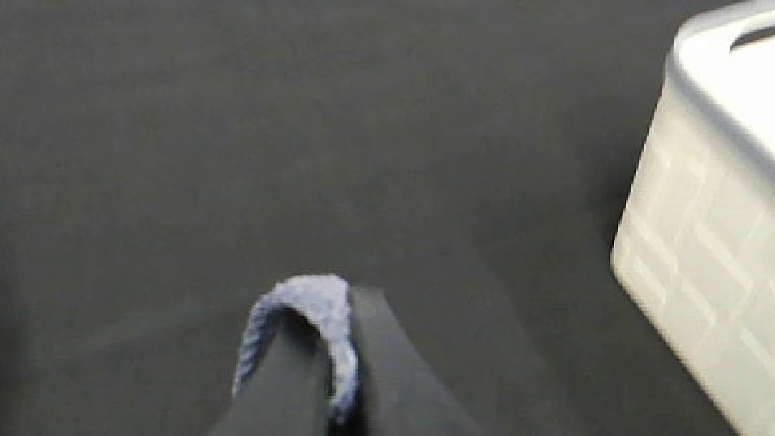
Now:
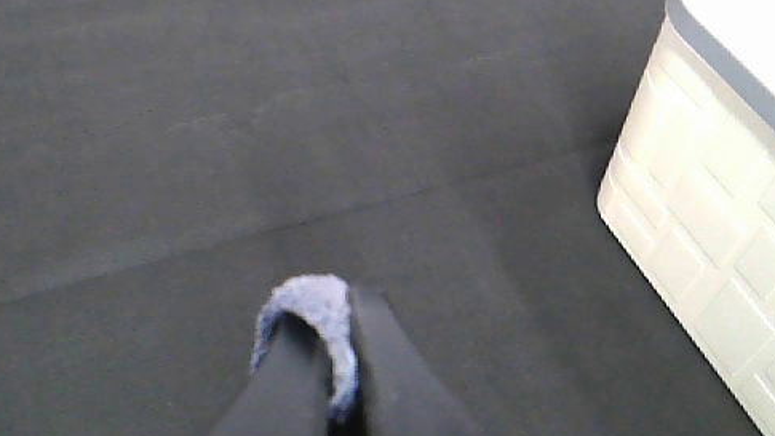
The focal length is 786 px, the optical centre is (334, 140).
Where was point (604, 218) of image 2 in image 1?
[617, 274]
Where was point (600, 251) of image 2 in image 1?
[615, 306]
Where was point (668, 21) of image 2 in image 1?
[669, 83]
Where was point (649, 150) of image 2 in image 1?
[657, 209]
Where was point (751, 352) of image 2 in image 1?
[765, 403]
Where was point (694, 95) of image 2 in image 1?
[695, 157]
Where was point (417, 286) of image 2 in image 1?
[440, 344]
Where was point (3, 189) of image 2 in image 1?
[45, 257]
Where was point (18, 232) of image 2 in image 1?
[59, 298]
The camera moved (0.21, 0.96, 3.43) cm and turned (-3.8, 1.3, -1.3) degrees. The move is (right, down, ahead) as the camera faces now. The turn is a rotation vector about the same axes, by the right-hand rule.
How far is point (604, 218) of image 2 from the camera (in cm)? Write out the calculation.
In image 1: (617, 274)
Lens distortion: small
Corrected for the turn = (617, 274) rotated by (3.8, -1.3, 1.3) degrees = (592, 226)
Disparity in x = 592 - 604 = -12 px
Pixels from centre = 592 - 334 = 258 px
Depth = (focal length * move right - pixels from centre * move ahead) / disparity = (786 * 0.21 - 258 * 3.43) / (-12) = (165.06 - 884.94) / (-12) = -719.88 / (-12) = 60.0 cm
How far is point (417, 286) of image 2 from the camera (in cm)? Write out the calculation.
In image 1: (440, 344)
Lens distortion: small
Corrected for the turn = (440, 344) rotated by (3.8, -1.3, 1.3) degrees = (416, 291)
Disparity in y = 291 - 286 = 5 px, too small to triangulate
Depth ~ 56.6 cm
